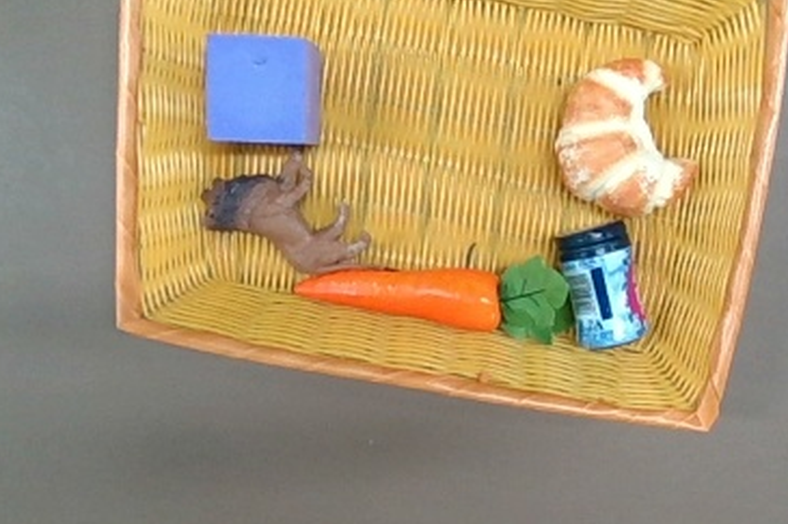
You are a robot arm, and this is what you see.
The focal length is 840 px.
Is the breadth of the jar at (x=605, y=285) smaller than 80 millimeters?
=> Yes.
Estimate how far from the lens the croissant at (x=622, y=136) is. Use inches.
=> 20.5 inches.
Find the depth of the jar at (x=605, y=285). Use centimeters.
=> 53.8 centimeters.
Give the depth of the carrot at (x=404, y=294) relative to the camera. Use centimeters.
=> 56.1 centimeters.
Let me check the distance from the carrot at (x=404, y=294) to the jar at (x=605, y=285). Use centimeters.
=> 13.3 centimeters.
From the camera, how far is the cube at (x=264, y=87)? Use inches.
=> 19.7 inches.
